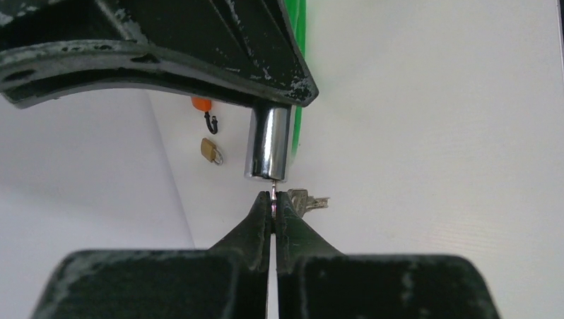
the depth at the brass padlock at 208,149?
555 mm.
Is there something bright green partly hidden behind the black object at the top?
Yes, a bright green edge shows behind the black object.
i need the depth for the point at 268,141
142 mm.
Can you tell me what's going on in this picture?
A dark gripper points at a shiny metal cylinder on a worn black object, with a small brass-coloured padlock, something orange and a bit of green on a pale surface behind.
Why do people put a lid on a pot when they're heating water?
A lid traps heat and steam, so the water boils faster and uses less energy.
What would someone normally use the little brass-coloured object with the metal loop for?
It looks like a padlock, which is used to lock things such as doors, lockers or boxes.
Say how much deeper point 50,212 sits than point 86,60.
483 mm.
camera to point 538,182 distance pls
238 mm.
